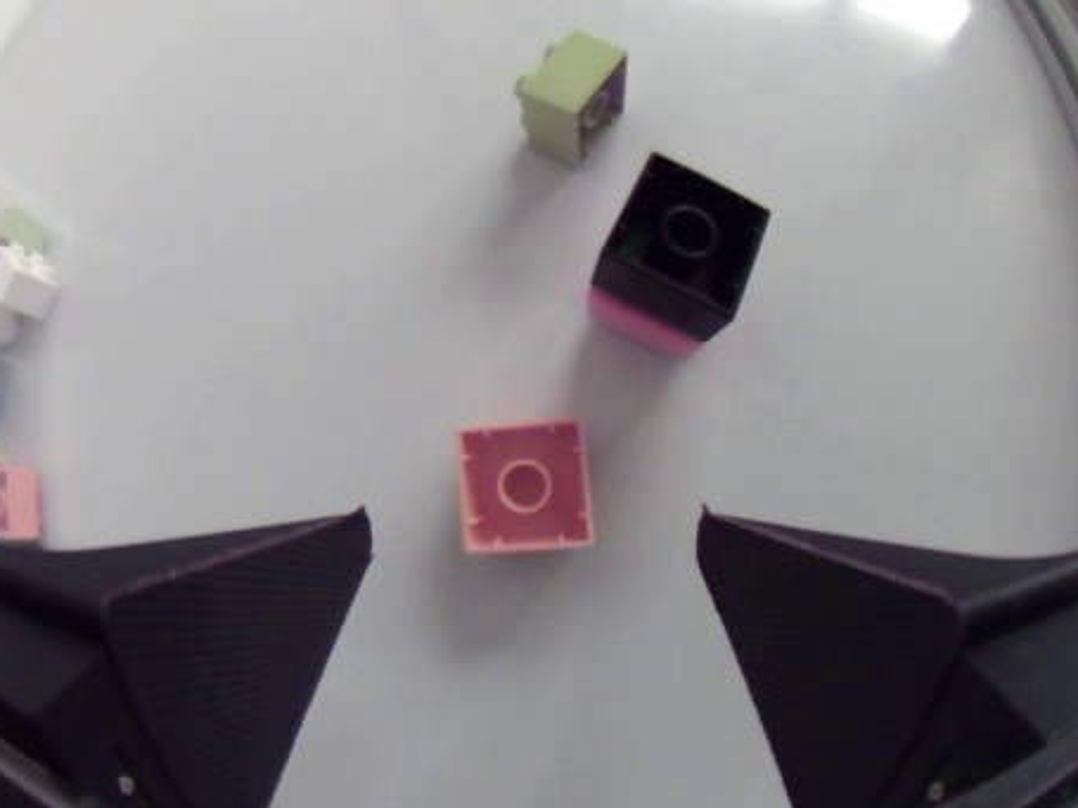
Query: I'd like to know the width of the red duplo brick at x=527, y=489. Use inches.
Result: Probably around 1.3in.
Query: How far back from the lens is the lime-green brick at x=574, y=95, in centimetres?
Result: I'd estimate 13.5cm.
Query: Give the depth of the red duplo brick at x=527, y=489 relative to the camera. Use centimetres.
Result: That's 13.2cm.
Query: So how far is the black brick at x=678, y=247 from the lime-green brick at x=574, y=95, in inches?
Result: roughly 2.4in
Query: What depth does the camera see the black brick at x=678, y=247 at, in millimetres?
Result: It's 111mm away.
